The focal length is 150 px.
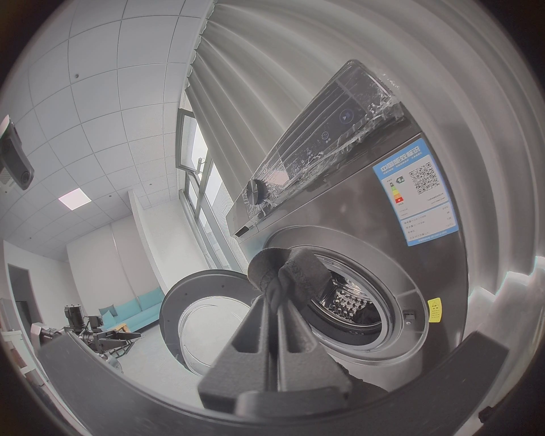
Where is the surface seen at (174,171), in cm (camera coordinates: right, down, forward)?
(-220.7, -105.7, 287.6)

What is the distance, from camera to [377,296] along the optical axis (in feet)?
0.661

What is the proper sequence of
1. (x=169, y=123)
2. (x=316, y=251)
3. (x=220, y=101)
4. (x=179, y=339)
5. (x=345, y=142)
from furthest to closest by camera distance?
(x=169, y=123), (x=220, y=101), (x=179, y=339), (x=316, y=251), (x=345, y=142)

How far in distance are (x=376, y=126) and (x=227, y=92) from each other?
1232mm

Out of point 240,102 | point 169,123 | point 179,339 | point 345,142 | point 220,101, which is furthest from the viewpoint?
point 169,123

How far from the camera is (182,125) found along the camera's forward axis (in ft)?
6.046

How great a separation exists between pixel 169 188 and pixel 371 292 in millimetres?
4247

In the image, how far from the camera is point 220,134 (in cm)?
110.1

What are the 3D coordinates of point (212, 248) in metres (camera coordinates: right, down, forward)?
(-1.540, 0.766, 3.554)

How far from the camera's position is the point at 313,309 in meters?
0.441

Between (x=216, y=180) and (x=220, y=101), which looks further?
(x=216, y=180)

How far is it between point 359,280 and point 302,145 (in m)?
0.242

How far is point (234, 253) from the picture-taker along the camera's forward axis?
2.654 meters

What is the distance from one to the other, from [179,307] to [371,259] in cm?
54.6

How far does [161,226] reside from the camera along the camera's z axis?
3.284 metres

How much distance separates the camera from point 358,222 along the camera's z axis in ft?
0.616

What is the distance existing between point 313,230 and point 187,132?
107.91 inches

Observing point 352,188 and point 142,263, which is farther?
point 142,263

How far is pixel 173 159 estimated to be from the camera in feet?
8.358

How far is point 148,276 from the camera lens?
8.440 ft

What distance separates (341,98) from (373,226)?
16.8 centimetres

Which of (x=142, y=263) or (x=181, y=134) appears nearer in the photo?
(x=181, y=134)

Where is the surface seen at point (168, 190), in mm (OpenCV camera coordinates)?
(-2729, -711, 3328)
